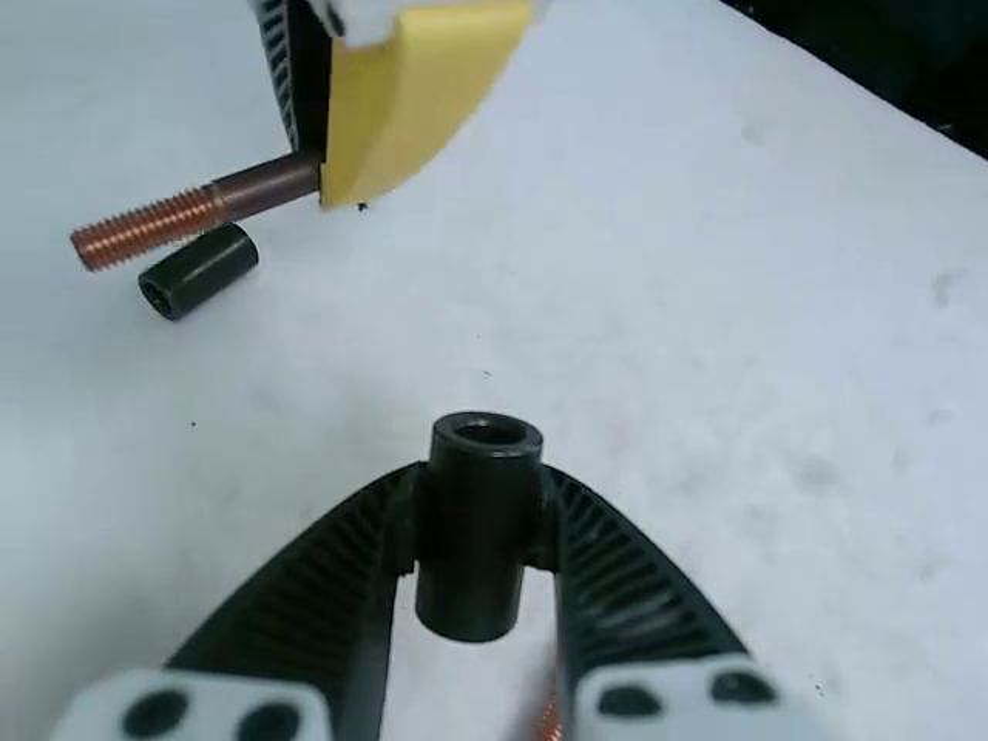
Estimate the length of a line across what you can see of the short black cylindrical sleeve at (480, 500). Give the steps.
Physical size ≈ 4.2 cm
Endpoints: (465, 641), (490, 412)
Size in pixels = √((490 - 465)² + (641 - 412)²) = 230 px
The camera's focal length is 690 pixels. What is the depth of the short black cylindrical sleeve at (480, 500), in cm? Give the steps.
Distance from the camera = focal length × physical size / size in pixels = 690 × 4.2 / 230 = 12.6 cm
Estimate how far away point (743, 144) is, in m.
0.348
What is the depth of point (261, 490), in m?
0.206
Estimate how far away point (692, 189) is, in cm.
31.9
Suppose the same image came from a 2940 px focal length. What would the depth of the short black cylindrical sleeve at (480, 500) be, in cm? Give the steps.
Distance from the camera = focal length × physical size / size in pixels = 2940 × 4.2 / 230 = 53.7 cm
